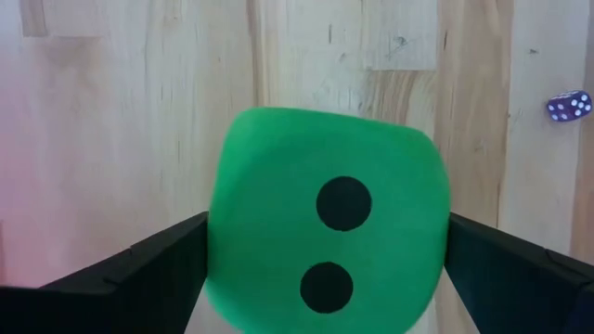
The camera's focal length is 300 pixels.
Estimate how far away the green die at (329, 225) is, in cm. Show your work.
True size ≈ 7.4 cm
Endpoints: (208, 216), (446, 235)
Apparent size = √((446 − 208)² + (235 − 216)²) = 239 px
Depth = focal length × true size / apparent size = 300 × 7.4 / 239 = 9.3 cm
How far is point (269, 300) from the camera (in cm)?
9.1
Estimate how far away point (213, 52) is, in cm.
15.6
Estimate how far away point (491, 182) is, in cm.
17.4
